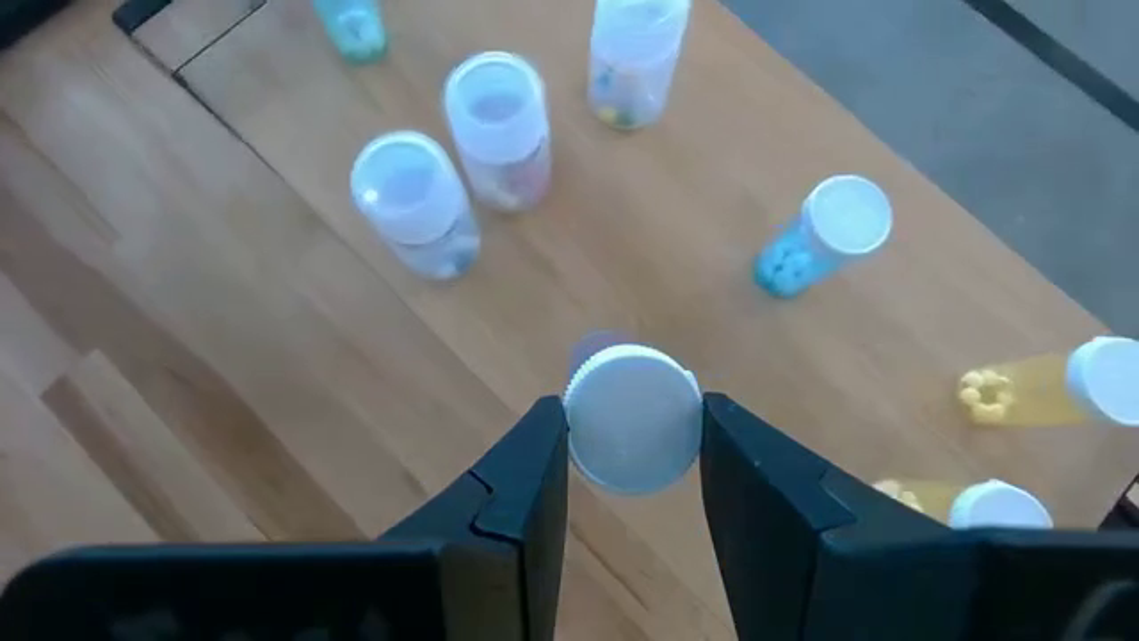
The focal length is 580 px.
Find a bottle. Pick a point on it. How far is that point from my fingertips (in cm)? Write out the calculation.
Where the fingertips would meet: pixel (638, 419), depth ~ 10.9 cm
Bottle: pixel (410, 194), depth ~ 17.5 cm
Forward = object depth - fingertip depth = 17.5 - 10.9 = 6.6 cm
Right of the fingertips ~ -6.3 cm
Down from the fingertips ~ -5.7 cm
Straight-line distance = sqrt(forward**2 + right**2 + down**2) = sqrt(6.6**2 + (-6.3)**2 + (-5.7)**2) = 10.8 cm
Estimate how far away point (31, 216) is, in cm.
37.8
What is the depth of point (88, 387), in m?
0.357
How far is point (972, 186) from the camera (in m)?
1.314
